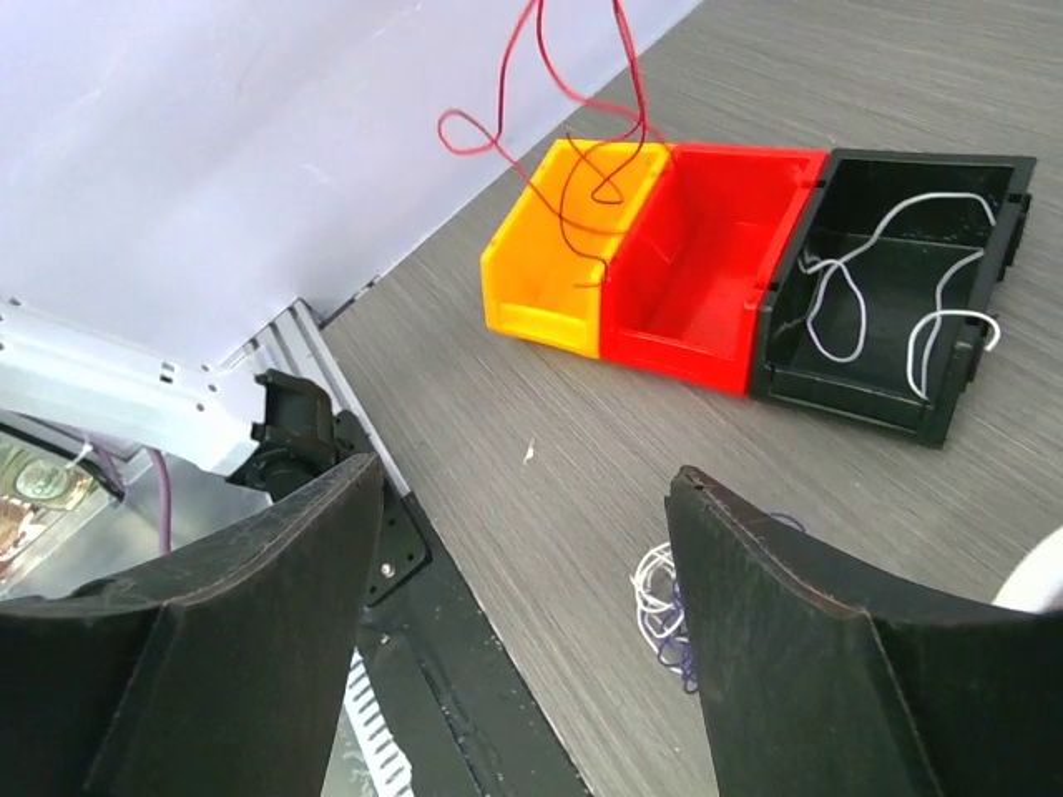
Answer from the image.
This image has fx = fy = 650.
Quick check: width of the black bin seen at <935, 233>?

That'd be about 11.6 cm.

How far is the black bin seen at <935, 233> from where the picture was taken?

I'd say 45.5 cm.

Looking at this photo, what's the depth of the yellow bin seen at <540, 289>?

59.7 cm or so.

